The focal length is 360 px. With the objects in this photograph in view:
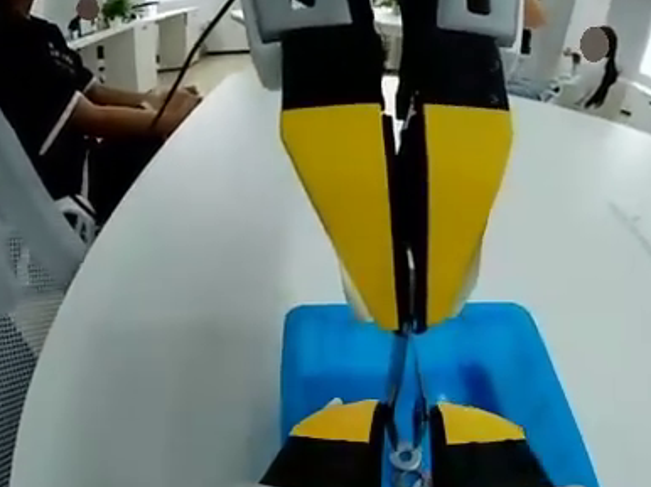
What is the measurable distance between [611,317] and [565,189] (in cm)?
21.3

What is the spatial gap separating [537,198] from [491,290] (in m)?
0.17

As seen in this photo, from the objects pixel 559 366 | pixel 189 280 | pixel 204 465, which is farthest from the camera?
pixel 189 280

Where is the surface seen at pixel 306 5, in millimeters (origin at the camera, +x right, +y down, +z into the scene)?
(-8, -59, 75)

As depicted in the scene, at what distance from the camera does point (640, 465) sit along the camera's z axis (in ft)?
0.40

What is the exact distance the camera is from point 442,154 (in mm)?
71

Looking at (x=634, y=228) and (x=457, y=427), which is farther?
(x=634, y=228)

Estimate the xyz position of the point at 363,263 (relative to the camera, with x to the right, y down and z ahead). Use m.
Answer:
(0.008, 0.004, 0.074)

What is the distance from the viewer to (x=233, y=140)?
1.374 ft

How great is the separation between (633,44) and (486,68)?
4.80 meters

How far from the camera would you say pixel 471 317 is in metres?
0.17

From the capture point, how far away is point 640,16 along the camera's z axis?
223.8 cm

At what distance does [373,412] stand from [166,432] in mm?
134

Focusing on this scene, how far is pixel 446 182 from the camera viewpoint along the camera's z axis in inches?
2.80

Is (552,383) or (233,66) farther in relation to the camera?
(233,66)

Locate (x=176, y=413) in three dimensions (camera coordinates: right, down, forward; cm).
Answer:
(-8.8, 9.1, 17.0)

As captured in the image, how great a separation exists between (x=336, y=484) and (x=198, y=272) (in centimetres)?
21.3

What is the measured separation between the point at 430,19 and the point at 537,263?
0.26m

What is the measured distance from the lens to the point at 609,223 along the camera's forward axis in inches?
12.43

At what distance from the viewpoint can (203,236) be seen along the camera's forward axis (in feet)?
0.92

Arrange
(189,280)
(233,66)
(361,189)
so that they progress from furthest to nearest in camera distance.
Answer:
1. (233,66)
2. (189,280)
3. (361,189)

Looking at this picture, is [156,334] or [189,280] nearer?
[156,334]

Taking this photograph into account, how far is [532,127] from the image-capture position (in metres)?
0.54
